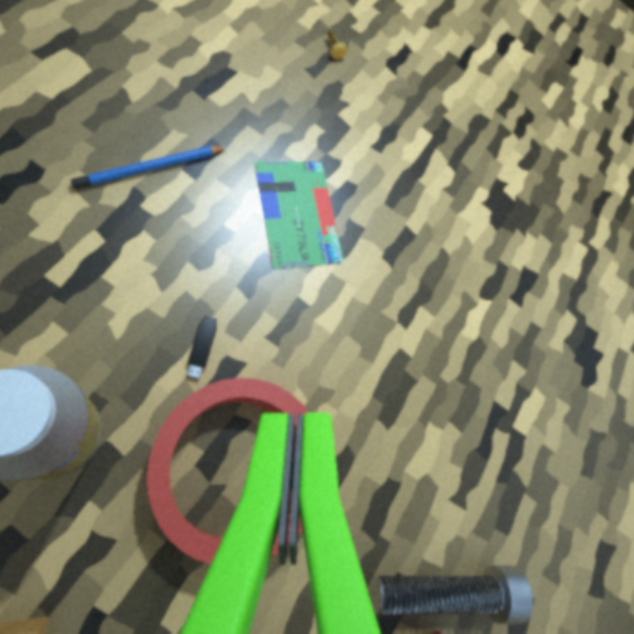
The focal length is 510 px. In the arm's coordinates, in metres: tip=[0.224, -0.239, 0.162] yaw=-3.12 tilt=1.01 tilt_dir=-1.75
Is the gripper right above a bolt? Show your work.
Bolt: at (456, 594)
Spot straight below the gripper: (221, 450)
Gap right in the picture ~ 0.139 m
Gap up in the picture ~ -0.079 m
Picture right, in the arm's axes = (cos(yaw), sin(yaw)) = (cos(-3.12), sin(-3.12)) = (-1.000, -0.022)
Picture up, in the arm's axes = (-sin(yaw), cos(yaw)) = (0.022, -1.000)
Move = gap right * picture right + gap up * picture up = 0.139 * (-1.000, -0.022) + (-0.079) * (0.022, -1.000) = (-0.141, 0.076) m
New position = tip + move = (0.224, -0.239) + (-0.141, 0.076) = (0.083, -0.163) m
Distance to move = sqrt((-0.141)**2 + 0.076**2) = 0.160 m
Lined up (within 0.02 m)? 0.160 >= 0.02, so no
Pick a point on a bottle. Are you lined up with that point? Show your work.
Bottle: at (24, 422)
Spot straight below the gripper: (221, 450)
Gap right in the picture ~ -0.083 m
Gap up in the picture ~ 0.005 m
Picture right, in the arm's axes = (cos(yaw), sin(yaw)) = (cos(-3.12), sin(-3.12)) = (-1.000, -0.022)
Picture up, in the arm's axes = (-sin(yaw), cos(yaw)) = (0.022, -1.000)
Move = gap right * picture right + gap up * picture up = -0.083 * (-1.000, -0.022) + 0.005 * (0.022, -1.000) = (0.083, -0.003) m
New position = tip + move = (0.224, -0.239) + (0.083, -0.003) = (0.307, -0.242) m
Distance to move = sqrt(0.083**2 + (-0.003)**2) = 0.083 m
Lined up (within 0.02 m)? 0.083 >= 0.02, so no
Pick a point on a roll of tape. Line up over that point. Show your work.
Roll of tape: at (169, 435)
Spot straight below the gripper: (221, 450)
Gap right in the picture ~ -0.031 m
Gap up in the picture ~ 0.007 m
Picture right, in the arm's axes = (cos(yaw), sin(yaw)) = (cos(-3.12), sin(-3.12)) = (-1.000, -0.022)
Picture up, in the arm's axes = (-sin(yaw), cos(yaw)) = (0.022, -1.000)
Move = gap right * picture right + gap up * picture up = -0.031 * (-1.000, -0.022) + 0.007 * (0.022, -1.000) = (0.031, -0.006) m
New position = tip + move = (0.224, -0.239) + (0.031, -0.006) = (0.255, -0.245) m
Distance to move = sqrt(0.031**2 + (-0.006)**2) = 0.032 m
Lined up before moving (within 0.02 m)? 0.032 >= 0.02, so no
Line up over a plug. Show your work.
Plug: at (202, 347)
Spot straight below the gripper: (221, 450)
Gap right in the picture ~ -0.017 m
Gap up in the picture ~ 0.061 m
Picture right, in the arm's axes = (cos(yaw), sin(yaw)) = (cos(-3.12), sin(-3.12)) = (-1.000, -0.022)
Picture up, in the arm's axes = (-sin(yaw), cos(yaw)) = (0.022, -1.000)
Move = gap right * picture right + gap up * picture up = -0.017 * (-1.000, -0.022) + 0.061 * (0.022, -1.000) = (0.018, -0.061) m
New position = tip + move = (0.224, -0.239) + (0.018, -0.061) = (0.242, -0.300) m
Distance to move = sqrt(0.018**2 + (-0.061)**2) = 0.064 m
Lined up before moving (within 0.02 m)? 0.064 >= 0.02, so no
